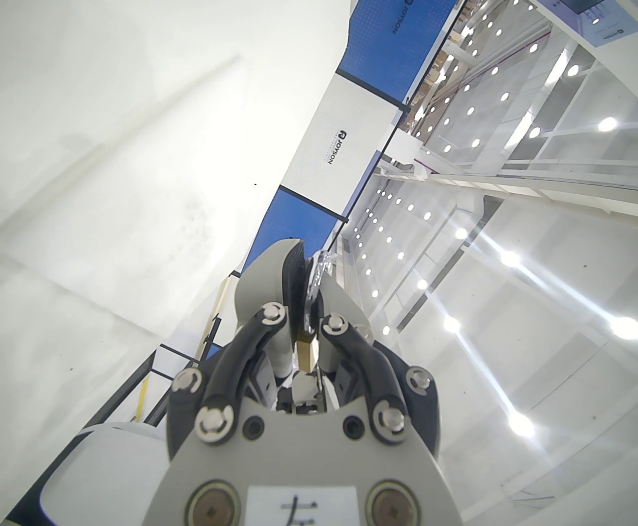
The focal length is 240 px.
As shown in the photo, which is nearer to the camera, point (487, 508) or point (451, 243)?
point (487, 508)

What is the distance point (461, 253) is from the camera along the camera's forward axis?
31.298 ft

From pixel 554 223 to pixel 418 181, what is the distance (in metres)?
6.296

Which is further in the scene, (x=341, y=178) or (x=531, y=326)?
(x=531, y=326)

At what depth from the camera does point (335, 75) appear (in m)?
2.604

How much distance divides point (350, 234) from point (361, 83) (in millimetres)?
10971

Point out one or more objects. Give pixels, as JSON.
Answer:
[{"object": "padlock", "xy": [308, 348]}]

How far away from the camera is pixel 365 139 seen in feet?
9.305

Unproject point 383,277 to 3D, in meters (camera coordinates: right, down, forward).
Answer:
(3.501, 0.617, 11.541)

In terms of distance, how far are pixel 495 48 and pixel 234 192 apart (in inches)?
540.29

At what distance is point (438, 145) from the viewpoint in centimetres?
1135.4

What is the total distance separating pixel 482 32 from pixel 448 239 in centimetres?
898.7

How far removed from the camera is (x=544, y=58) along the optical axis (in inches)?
251.74

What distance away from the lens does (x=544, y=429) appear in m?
5.734

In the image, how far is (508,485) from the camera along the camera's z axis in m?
5.989

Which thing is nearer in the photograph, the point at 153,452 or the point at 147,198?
the point at 147,198

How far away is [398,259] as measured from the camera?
11.291 m

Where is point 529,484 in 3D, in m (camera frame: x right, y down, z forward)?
(5.888, 5.945, 5.579)
